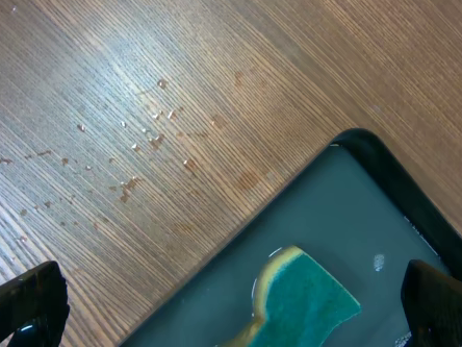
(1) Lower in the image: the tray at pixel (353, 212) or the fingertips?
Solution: the fingertips
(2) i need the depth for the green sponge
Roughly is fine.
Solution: around 247 mm
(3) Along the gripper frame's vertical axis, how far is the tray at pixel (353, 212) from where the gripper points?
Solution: down: 94 mm
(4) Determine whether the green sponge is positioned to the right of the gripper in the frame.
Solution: yes
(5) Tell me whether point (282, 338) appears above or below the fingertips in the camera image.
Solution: below
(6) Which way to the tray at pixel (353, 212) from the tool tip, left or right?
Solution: right
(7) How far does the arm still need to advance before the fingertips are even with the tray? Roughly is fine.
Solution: around 169 mm
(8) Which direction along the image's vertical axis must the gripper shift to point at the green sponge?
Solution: down
